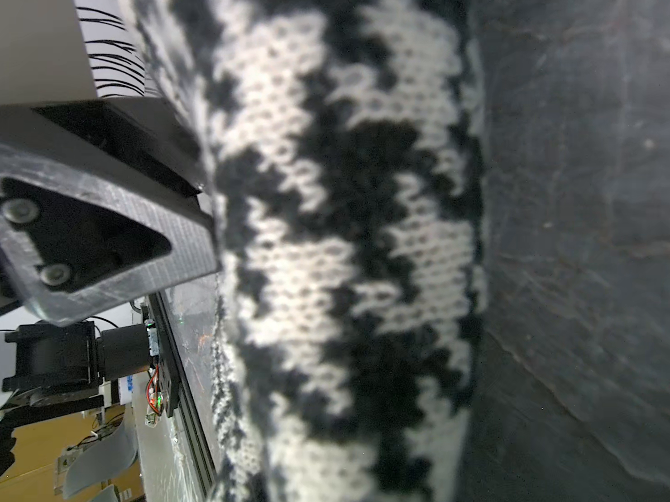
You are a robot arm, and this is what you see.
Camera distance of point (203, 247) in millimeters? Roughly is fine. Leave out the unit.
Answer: 101
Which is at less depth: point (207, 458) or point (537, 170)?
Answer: point (537, 170)
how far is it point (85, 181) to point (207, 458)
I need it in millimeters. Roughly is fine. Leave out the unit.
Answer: 308
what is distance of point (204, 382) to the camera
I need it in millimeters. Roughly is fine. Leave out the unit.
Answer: 312
